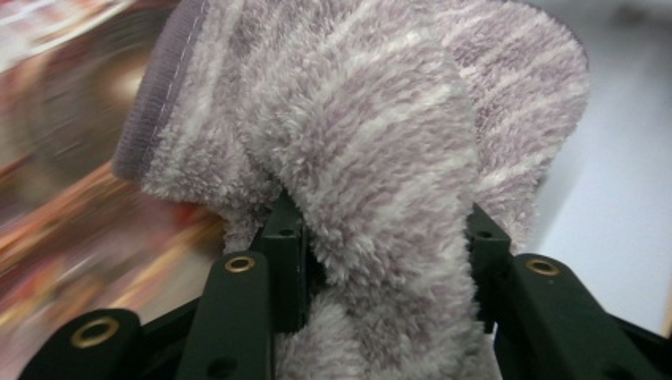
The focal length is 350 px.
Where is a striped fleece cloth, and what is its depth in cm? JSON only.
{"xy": [373, 143], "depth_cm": 6.9}
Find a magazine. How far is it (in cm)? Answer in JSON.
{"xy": [56, 197], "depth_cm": 12.1}
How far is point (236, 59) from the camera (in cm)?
8.8
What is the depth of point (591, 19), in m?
0.214
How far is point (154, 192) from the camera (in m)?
0.093
